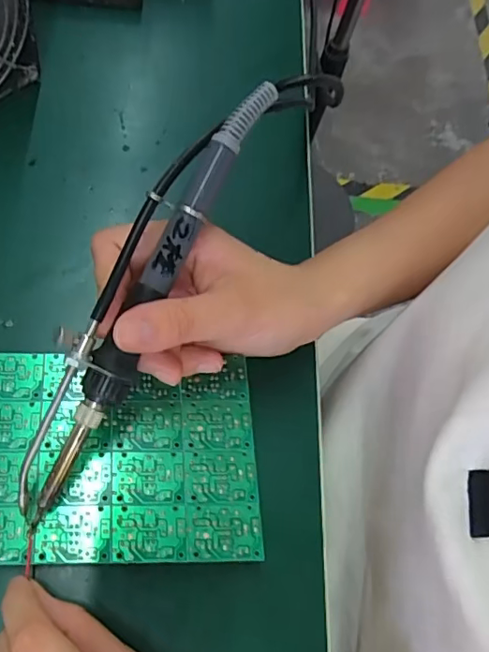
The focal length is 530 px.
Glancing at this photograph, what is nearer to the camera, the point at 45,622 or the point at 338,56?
the point at 45,622

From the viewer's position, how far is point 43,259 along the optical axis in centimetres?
29.9

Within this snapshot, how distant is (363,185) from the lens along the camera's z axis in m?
1.449

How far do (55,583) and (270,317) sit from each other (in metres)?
0.156

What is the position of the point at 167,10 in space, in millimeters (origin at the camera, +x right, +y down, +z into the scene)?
(-63, -230, 409)

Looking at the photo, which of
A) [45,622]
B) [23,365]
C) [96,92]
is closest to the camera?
[45,622]

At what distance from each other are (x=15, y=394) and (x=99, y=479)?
60 millimetres

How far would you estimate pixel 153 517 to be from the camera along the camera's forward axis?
0.772ft

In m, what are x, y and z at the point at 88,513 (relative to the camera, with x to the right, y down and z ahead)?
(-0.073, 0.088, 0.229)

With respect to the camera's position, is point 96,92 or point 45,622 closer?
point 45,622

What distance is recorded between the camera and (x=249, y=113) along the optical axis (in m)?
0.229

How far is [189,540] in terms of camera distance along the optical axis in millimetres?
235

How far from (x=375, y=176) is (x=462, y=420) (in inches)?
53.34

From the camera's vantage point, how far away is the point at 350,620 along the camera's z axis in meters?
0.275

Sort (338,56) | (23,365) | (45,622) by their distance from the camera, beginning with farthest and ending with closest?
(338,56) → (23,365) → (45,622)

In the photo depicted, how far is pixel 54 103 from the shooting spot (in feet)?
1.153

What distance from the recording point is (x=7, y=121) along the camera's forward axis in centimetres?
33.7

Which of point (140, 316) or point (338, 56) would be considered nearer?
point (140, 316)

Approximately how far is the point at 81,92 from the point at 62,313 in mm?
171

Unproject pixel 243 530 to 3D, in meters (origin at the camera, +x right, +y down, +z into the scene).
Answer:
(-0.003, 0.096, 0.242)

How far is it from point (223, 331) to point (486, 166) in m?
0.201

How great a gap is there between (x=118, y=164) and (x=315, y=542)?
0.253 meters

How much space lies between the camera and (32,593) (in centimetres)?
19.2
